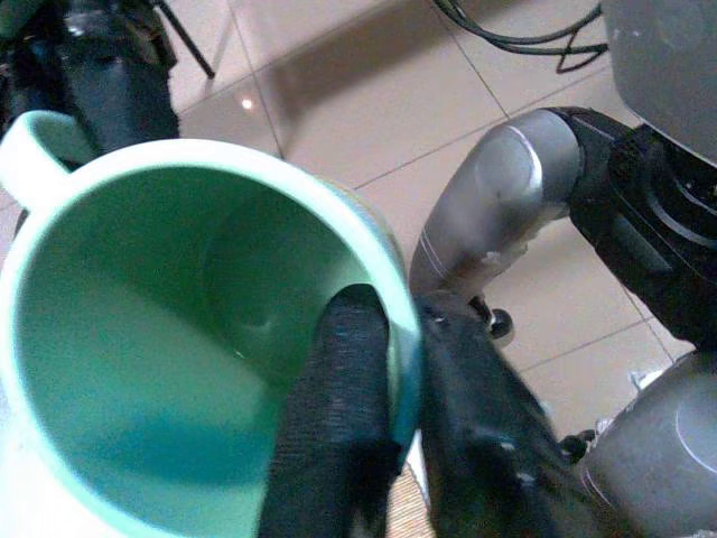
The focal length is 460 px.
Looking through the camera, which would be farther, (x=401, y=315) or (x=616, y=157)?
(x=616, y=157)

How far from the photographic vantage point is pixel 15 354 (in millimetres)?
85

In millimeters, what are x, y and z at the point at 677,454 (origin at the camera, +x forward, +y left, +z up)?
(306, -210, -121)

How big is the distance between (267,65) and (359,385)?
1.348 meters

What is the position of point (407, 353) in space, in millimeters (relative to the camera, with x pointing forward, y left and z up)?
(75, -7, -13)

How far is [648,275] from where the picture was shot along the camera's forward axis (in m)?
0.296

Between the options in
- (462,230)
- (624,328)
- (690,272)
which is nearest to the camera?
(690,272)

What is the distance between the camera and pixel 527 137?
13.45 inches

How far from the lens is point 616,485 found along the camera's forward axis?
34.1 cm

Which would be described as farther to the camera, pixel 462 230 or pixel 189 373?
pixel 462 230

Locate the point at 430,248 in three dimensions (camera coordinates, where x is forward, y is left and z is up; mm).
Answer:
(497, -73, 26)

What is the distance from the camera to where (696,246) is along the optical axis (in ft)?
0.873

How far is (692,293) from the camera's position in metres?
0.278

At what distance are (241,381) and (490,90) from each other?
1.047 meters

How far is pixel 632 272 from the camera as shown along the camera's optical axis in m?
0.307

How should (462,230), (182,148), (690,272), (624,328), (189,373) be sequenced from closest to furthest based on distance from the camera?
(182,148) → (189,373) → (690,272) → (462,230) → (624,328)

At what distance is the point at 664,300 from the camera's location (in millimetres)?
298

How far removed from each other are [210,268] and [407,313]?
0.293ft

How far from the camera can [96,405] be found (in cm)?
9.5

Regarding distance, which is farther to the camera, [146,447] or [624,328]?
[624,328]

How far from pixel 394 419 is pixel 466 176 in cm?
35.7

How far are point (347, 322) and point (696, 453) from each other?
0.334 metres

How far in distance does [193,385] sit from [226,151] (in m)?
0.075
